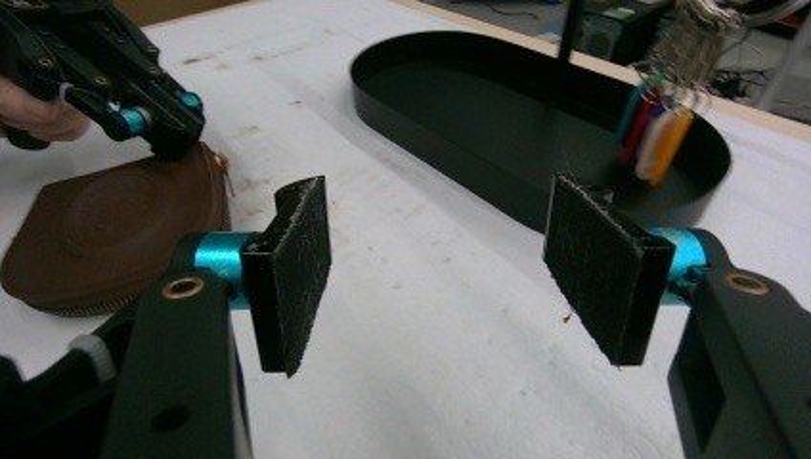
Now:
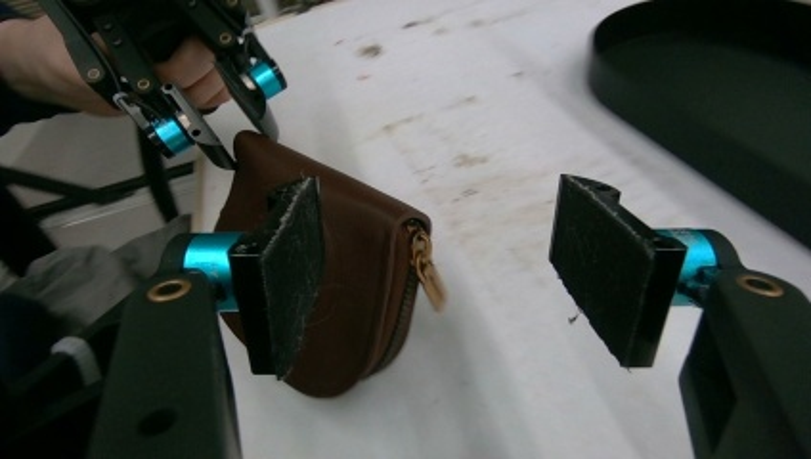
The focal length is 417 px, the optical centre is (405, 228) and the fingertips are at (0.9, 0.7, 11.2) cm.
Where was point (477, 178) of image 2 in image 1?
[260, 199]
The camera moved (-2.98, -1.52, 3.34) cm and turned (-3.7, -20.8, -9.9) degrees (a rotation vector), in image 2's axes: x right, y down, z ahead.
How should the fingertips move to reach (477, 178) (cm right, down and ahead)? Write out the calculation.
Match in image 1: (260, 199)
Lens distortion: small
With the camera's turn undone = (260, 199) rotated by (3.7, 20.8, 9.9) degrees = (425, 163)
Shift in x = 425 - 477 = -52 px
Pixels from centre = 425 - 405 = 20 px
Depth = (focal length * move right - pixels from centre * move ahead) / shift = (417 * (-2.98) - 20 * 3.34) / (-52) = (-1242.66 - 66.8) / (-52) = -1309.46 / (-52) = 25.2 cm
Right of the camera = (x - centre x) * depth / focal length = (477 - 405) * 25.2 / 417 = 4.4 cm
Down from the camera = (y - centre y) * depth / focal length = (178 - 228) * 25.2 / 417 = -3.0 cm
Offset = (right, down, depth) - fingertips = (4.4, -3.0, 25.2) - (0.9, 0.7, 11.2) = (3.5, -3.7, 14.0) cm
Is that point where the fingertips would close? no
